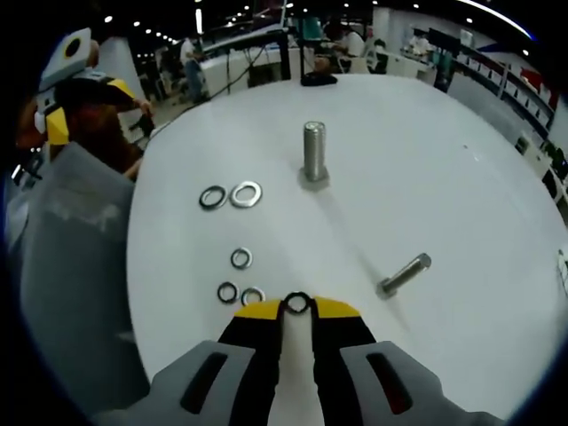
- Guess how far the spot at 286,167 is from the lens. No need to be exact. Tell me briefly.
- The scene depth at the spot at 286,167 is 22 cm.
- How much extra depth does the spot at 232,313 have over the spot at 317,314? No need to be exact. Answer in a sentence.
- The extra depth of the spot at 232,313 over the spot at 317,314 is 4 cm.
- Could you check which is nearer to the camera, the spot at 379,70 or the spot at 306,319? Answer in a sentence.
- Checking the spot at 379,70 against the spot at 306,319, the one with less depth is the spot at 306,319.
- Distance of the spot at 379,290 from the lens? No need to be exact. Tell me briefly.
- The depth of the spot at 379,290 is 13 cm.
